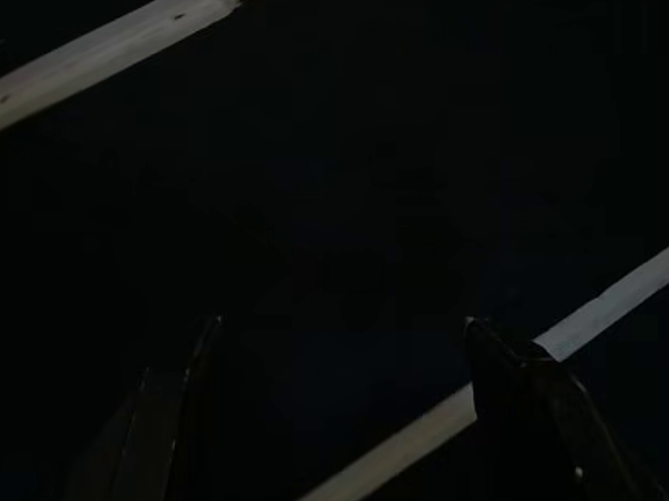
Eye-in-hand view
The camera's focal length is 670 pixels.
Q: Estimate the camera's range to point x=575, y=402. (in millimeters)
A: 84 mm
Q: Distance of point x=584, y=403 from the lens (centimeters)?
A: 8.5 cm
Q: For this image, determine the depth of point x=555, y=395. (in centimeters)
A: 8.5 cm
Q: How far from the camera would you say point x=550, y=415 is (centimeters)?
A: 8.3 cm
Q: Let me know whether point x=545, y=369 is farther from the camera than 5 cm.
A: yep
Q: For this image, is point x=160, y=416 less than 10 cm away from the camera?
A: yep
